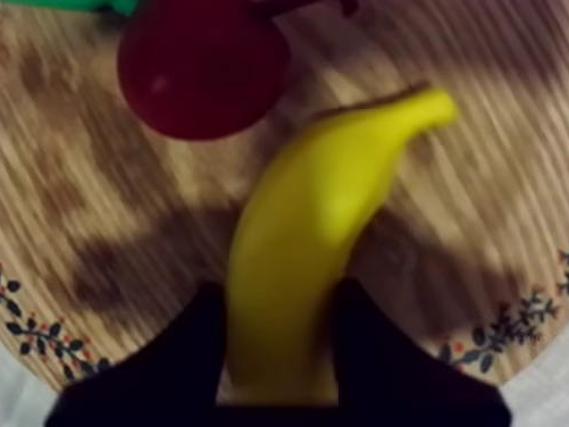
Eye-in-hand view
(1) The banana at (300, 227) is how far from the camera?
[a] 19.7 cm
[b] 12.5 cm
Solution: b
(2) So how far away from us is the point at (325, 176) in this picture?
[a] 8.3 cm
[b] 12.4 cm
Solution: b
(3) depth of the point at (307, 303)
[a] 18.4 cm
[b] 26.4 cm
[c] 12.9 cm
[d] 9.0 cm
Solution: c
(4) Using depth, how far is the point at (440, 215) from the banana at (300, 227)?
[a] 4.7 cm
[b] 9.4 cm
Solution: a
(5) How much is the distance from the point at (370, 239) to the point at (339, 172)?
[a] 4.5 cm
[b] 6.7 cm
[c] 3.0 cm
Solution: c
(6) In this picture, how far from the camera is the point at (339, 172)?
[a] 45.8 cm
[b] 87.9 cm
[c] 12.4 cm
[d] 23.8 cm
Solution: c
